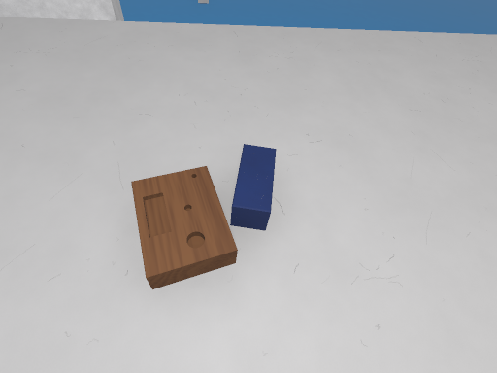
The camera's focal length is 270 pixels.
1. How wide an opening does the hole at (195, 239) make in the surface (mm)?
14
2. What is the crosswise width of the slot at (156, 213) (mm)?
17
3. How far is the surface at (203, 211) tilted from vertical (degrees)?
90
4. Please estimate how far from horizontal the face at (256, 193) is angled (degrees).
0
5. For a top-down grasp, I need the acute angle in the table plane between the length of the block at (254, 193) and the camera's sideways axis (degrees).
83
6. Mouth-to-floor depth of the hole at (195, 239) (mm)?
7
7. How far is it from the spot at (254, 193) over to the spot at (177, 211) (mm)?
66
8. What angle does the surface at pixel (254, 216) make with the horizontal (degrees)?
90
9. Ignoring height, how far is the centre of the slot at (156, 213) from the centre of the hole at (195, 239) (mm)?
40
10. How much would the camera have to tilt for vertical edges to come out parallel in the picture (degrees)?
52
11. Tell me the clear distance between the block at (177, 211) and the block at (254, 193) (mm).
7
